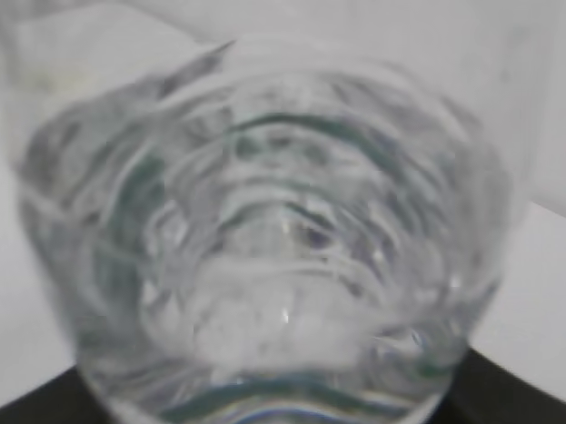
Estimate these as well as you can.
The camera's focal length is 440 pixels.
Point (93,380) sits 73 millimeters from the camera.
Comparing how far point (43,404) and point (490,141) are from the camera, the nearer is point (43,404).
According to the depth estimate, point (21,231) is 380 millimeters from the camera.
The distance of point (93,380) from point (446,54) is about 457 millimeters.
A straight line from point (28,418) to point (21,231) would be 369 millimeters long.
